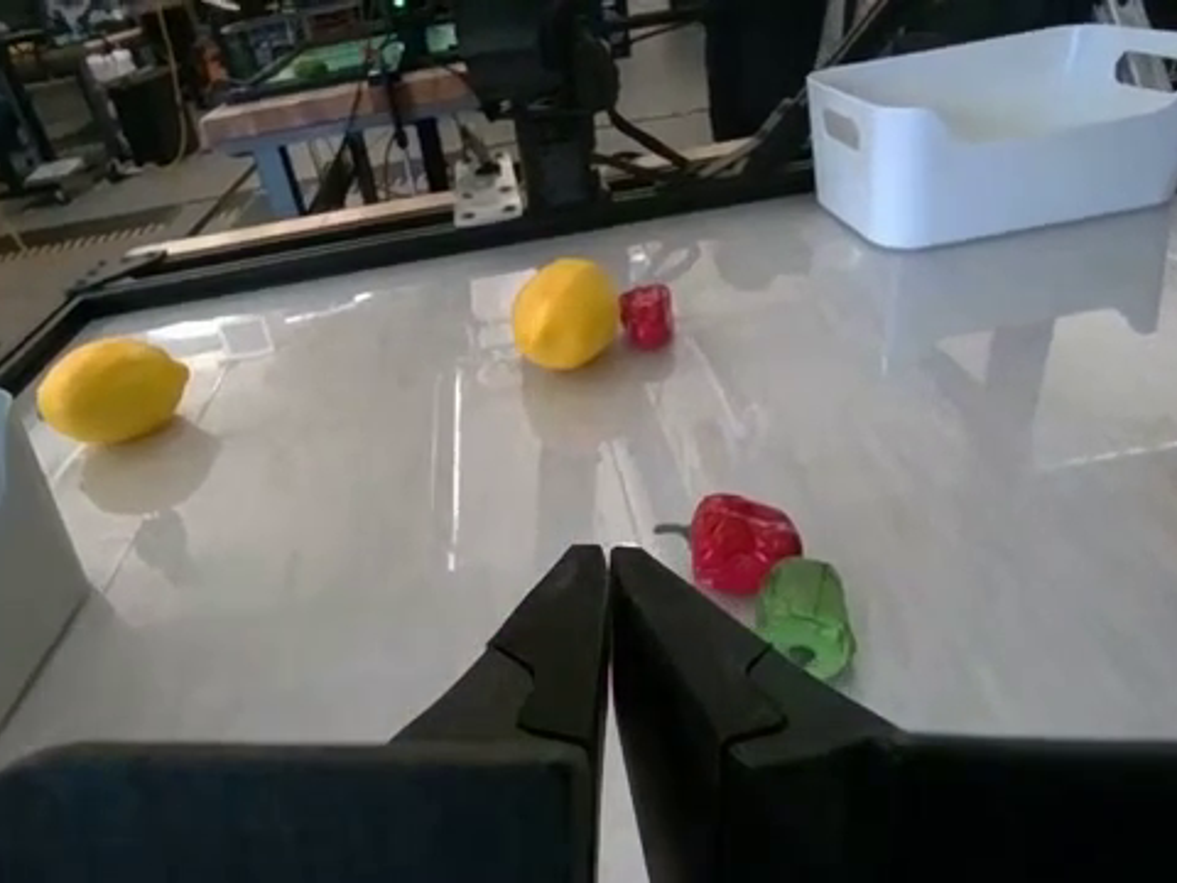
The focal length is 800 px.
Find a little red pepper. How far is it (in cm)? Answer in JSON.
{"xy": [744, 538], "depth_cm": 24.5}
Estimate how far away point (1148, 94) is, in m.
0.46
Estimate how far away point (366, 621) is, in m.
0.27
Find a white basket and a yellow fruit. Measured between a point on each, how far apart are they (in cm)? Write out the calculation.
White basket: pixel (940, 123), depth ≈ 40.3 cm
Yellow fruit: pixel (111, 388), depth ≈ 39.0 cm
Offset in the image plane ≈ 43.8 cm
Depth offset = 40.3 − 39.0 = 1.3 cm
Straight-line distance = √(offset in the image plane² + depth offset²) = √(43.8² + 1.3²) = 43.8 cm
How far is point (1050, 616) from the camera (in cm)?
22.9
